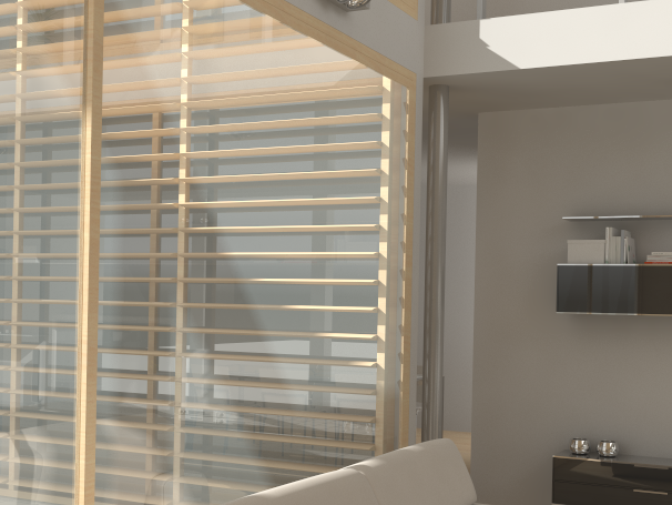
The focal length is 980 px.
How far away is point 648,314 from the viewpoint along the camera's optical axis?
5852 mm

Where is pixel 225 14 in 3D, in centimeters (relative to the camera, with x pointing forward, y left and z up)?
(396, 43, 93)

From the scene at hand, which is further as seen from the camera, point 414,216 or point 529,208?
point 529,208

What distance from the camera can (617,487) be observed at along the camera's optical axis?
587cm

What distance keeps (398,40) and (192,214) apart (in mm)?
2162

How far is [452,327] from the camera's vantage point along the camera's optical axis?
1077cm

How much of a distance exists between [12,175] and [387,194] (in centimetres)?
264

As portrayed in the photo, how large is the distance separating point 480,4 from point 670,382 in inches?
101

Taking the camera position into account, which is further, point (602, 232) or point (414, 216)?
point (602, 232)

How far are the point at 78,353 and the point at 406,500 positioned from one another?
1217mm

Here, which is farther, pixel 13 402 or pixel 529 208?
pixel 529 208

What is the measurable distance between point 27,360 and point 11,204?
18.7 inches

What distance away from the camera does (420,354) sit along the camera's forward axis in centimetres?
1092

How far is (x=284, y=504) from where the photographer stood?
275 centimetres

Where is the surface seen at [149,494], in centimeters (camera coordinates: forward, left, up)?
(349, 67, -87)

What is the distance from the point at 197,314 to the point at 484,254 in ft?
10.8

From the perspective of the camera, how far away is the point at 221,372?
3904 millimetres

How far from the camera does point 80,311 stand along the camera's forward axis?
10.6 ft

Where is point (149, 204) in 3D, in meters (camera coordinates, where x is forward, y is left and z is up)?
(3.52, 0.66, 0.17)

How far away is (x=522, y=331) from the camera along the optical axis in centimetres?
651

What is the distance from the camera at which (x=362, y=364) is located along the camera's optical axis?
16.5ft

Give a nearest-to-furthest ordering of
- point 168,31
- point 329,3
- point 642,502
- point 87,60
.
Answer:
1. point 87,60
2. point 168,31
3. point 329,3
4. point 642,502

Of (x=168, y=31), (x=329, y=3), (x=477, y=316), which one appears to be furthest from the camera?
(x=477, y=316)
